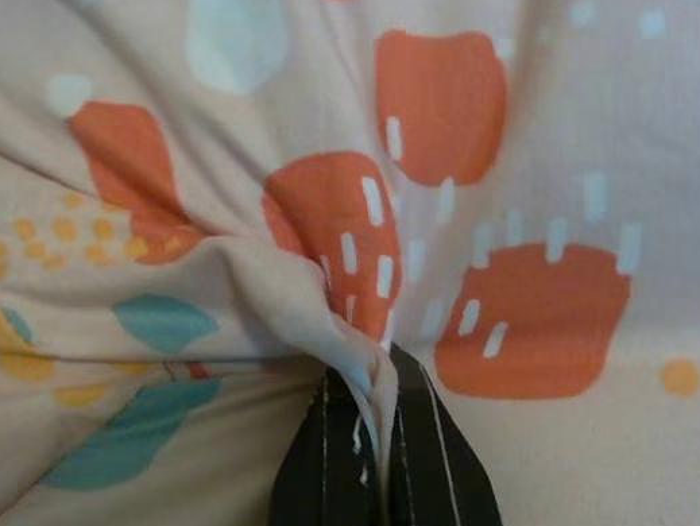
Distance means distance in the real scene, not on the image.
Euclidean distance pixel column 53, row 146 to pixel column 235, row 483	7.2 centimeters
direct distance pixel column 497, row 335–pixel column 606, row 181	3.1 centimeters
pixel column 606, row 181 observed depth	8.9 centimeters
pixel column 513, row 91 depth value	9.1 centimeters
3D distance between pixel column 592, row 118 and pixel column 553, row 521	6.3 centimeters
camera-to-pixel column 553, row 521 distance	8.6 centimeters
